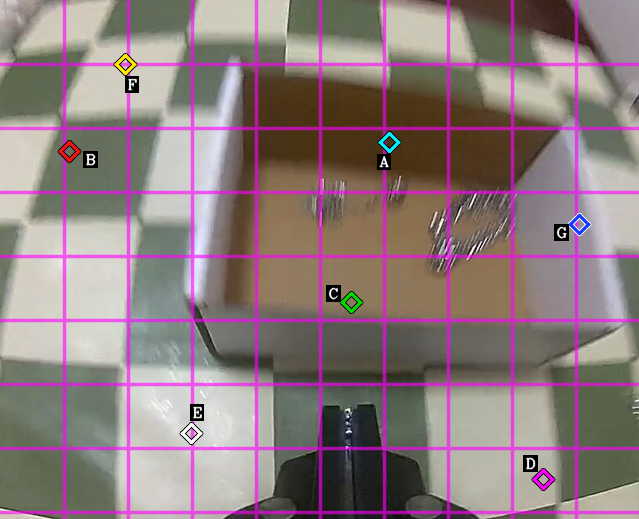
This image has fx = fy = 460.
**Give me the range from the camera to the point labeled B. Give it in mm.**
255 millimetres

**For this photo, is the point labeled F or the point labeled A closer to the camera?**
the point labeled A

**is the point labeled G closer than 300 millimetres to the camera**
yes

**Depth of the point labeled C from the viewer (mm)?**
235 millimetres

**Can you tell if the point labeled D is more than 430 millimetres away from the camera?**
no

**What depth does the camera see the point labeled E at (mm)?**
197 millimetres

